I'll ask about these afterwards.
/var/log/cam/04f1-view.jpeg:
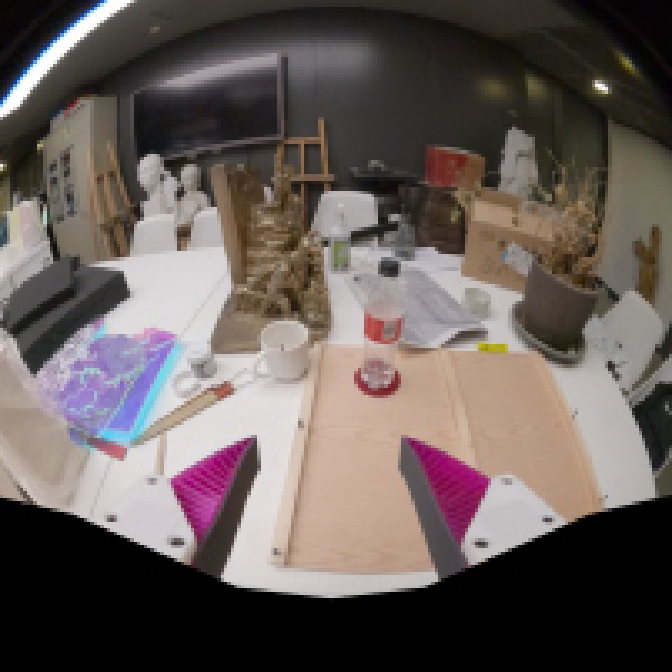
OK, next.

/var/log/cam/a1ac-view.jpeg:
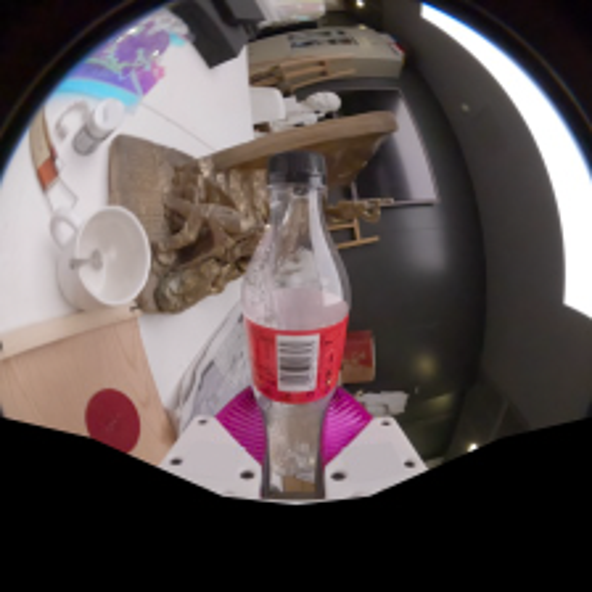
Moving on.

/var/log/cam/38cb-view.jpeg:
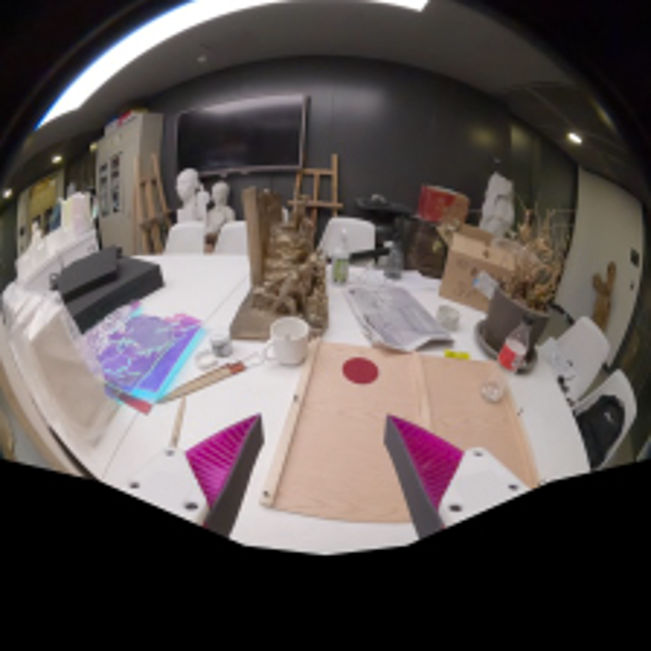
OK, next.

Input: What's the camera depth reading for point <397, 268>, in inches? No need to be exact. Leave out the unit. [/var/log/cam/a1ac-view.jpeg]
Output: 83
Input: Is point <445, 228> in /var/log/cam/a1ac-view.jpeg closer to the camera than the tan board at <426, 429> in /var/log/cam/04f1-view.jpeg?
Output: No
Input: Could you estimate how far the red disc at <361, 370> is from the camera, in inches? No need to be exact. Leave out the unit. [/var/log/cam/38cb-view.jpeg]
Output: 24
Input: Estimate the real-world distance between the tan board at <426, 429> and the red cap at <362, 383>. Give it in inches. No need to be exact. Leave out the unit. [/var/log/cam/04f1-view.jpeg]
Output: 6
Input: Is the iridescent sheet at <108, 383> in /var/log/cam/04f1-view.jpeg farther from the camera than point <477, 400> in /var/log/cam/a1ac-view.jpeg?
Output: No
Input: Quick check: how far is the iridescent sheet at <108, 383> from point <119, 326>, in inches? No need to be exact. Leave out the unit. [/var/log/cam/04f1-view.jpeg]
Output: 13
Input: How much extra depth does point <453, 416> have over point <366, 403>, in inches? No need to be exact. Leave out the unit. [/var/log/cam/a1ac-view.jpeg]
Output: 16
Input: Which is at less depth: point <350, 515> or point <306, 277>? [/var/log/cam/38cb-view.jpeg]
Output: point <350, 515>
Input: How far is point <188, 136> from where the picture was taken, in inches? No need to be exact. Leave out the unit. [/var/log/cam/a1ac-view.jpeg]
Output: 15
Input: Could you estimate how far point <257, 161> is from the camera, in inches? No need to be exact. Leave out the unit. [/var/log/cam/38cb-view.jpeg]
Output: 80
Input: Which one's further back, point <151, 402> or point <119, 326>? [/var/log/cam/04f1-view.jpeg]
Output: point <119, 326>
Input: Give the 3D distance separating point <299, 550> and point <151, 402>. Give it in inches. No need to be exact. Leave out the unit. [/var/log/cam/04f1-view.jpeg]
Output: 15
